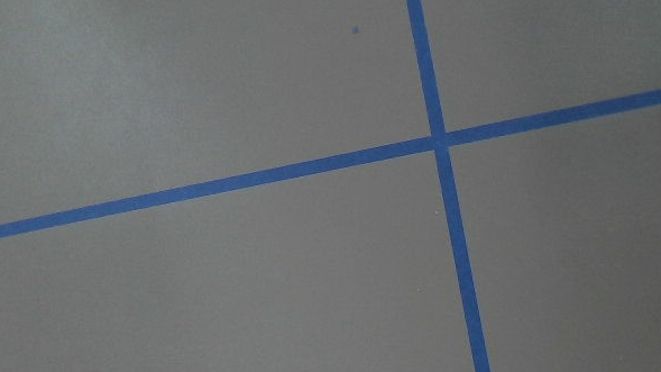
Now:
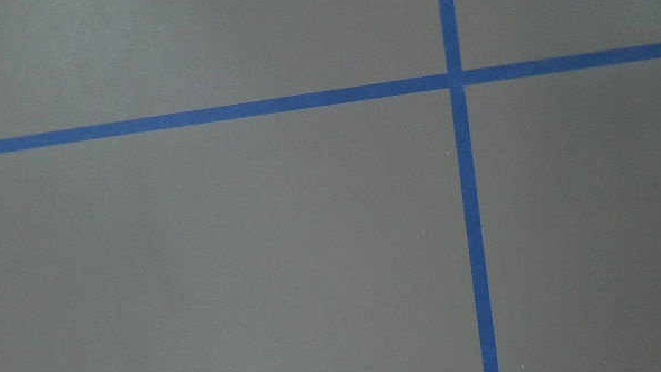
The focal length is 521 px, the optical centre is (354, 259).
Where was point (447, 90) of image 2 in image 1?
[431, 152]
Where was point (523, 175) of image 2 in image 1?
[512, 230]
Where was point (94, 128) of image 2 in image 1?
[98, 207]
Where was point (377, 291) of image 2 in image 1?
[377, 350]
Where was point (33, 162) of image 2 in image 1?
[42, 242]
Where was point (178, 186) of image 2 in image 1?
[180, 257]
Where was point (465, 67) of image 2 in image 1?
[448, 130]
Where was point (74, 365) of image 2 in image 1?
out of view
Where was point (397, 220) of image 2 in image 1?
[392, 280]
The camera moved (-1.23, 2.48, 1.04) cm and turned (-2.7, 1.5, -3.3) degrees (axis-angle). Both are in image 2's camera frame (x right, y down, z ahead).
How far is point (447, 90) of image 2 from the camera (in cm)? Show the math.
In image 1: (431, 152)
Lens distortion: small
With the camera's turn undone = (431, 152) rotated by (2.7, -1.5, 3.3) degrees = (425, 131)
Parallax in y = 131 - 90 = 41 px
Pixels from centre = 131 - 259 = -128 px
Depth = (focal length * move down - pixels from centre * move ahead) / parallax = (521 * 2.48 - (-128) * 1.04) / 41 = (1292.08 - (-133.12)) / 41 = 1425.2 / 41 = 34.8 cm
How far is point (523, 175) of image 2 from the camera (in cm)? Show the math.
In image 1: (512, 230)
Lens distortion: small
With the camera's turn undone = (512, 230) rotated by (2.7, -1.5, 3.3) degrees = (500, 214)
Parallax in y = 214 - 175 = 39 px
Pixels from centre = 214 - 259 = -45 px
Depth = (focal length * move down - pixels from centre * move ahead) / parallax = (521 * 2.48 - (-45) * 1.04) / 39 = (1292.08 - (-46.8)) / 39 = 1338.88 / 39 = 34.3 cm
